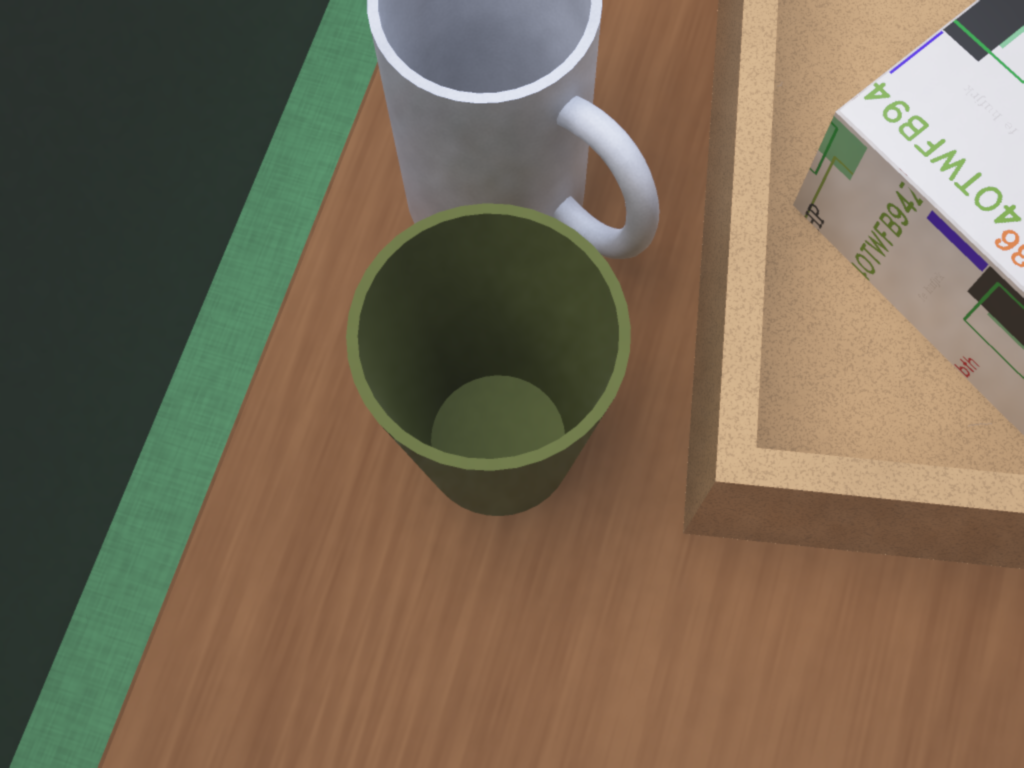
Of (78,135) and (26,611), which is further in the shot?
(26,611)

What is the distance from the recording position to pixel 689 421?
0.42 metres

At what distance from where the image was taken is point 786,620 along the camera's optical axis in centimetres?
39.9

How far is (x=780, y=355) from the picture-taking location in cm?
42.4

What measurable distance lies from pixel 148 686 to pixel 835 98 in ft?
1.05

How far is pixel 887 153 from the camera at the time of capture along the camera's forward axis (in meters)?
0.37

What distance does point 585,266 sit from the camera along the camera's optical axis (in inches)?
12.90

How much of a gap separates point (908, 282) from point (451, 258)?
0.539 feet

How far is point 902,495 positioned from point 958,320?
0.09 metres

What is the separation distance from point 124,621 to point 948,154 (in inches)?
36.49

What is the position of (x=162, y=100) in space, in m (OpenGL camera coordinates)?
(-0.285, 0.231, -0.991)

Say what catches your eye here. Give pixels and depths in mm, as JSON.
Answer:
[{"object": "cup", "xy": [489, 350], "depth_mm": 403}]

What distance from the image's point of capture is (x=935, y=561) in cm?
40.4

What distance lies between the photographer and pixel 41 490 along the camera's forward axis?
38.52 inches

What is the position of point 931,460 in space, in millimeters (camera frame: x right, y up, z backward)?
(142, -26, -412)

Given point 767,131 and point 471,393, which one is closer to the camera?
point 767,131

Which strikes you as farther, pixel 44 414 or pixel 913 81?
pixel 44 414

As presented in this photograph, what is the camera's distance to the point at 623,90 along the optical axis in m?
0.46
